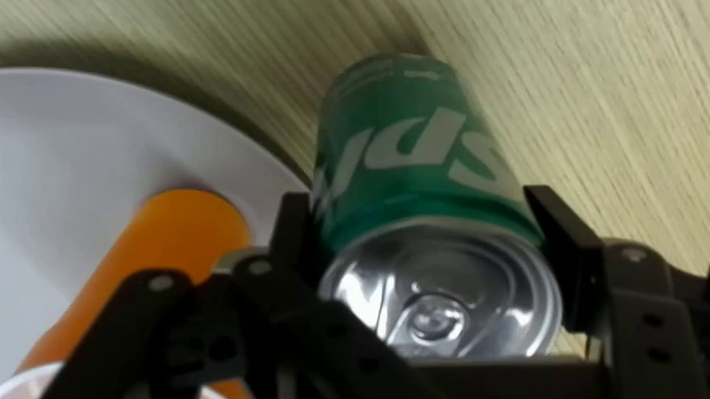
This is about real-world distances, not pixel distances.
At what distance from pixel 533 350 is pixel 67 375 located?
0.10 m

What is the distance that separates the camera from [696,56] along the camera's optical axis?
0.24m

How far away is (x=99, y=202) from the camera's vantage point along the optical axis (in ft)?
0.90

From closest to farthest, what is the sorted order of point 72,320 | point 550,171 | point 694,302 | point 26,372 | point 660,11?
point 694,302, point 26,372, point 72,320, point 660,11, point 550,171

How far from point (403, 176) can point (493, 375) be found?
0.177 feet

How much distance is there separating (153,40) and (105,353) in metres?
0.17

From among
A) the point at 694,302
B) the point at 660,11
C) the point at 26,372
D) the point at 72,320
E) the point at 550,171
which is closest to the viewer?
the point at 694,302

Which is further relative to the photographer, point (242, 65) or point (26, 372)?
point (242, 65)

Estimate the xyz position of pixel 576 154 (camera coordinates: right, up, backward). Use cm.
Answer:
(9.4, 2.0, -27.0)

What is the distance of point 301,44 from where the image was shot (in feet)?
0.78

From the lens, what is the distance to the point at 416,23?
235 mm

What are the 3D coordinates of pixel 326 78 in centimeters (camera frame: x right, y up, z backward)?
(-1.2, 4.9, -24.6)

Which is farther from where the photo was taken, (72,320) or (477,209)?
(72,320)

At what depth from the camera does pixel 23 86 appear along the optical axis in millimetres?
231

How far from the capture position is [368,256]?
132 millimetres

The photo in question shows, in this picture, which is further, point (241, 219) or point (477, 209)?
point (241, 219)

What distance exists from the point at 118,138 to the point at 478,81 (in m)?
0.15

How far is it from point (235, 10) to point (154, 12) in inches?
1.26

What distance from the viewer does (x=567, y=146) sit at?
0.27 m

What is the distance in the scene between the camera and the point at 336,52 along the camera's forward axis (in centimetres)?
24.0

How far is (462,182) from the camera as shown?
0.14 meters

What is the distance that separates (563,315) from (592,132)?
5.52 inches

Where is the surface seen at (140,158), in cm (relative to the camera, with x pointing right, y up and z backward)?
(-9.4, 1.8, -26.1)
